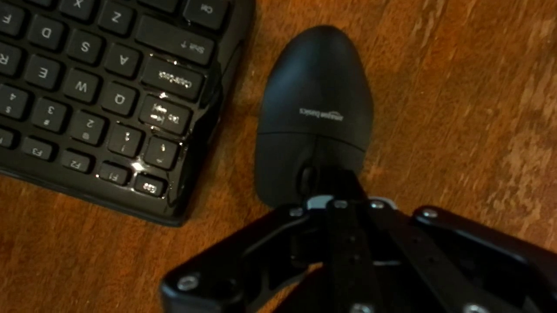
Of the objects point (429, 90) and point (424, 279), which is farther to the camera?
point (429, 90)

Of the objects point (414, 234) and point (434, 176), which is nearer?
point (414, 234)

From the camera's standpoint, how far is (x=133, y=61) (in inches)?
6.29

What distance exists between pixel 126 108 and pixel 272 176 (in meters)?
0.081

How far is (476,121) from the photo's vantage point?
0.196 m

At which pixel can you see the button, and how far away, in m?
(339, 154), 0.163 m

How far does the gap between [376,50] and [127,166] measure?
5.98 inches

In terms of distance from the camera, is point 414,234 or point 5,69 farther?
point 5,69

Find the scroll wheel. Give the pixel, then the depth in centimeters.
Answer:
(307, 179), 16.6 centimeters

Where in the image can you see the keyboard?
[86, 86]

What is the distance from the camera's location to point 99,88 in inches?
6.31

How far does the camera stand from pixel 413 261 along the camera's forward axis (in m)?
0.088

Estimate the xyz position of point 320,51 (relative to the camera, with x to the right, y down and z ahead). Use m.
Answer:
(0.020, -0.054, 0.162)

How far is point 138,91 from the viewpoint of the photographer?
0.162m

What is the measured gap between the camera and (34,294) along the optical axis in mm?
191

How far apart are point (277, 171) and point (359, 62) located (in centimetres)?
7.4

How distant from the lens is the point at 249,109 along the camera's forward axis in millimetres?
186

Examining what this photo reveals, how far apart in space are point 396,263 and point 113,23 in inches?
6.51

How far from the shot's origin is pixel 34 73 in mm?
156

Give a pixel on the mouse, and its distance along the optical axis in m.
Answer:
[315, 91], 0.157 m

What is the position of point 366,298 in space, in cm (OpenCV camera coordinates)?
(1.9, 3.2, 7.2)
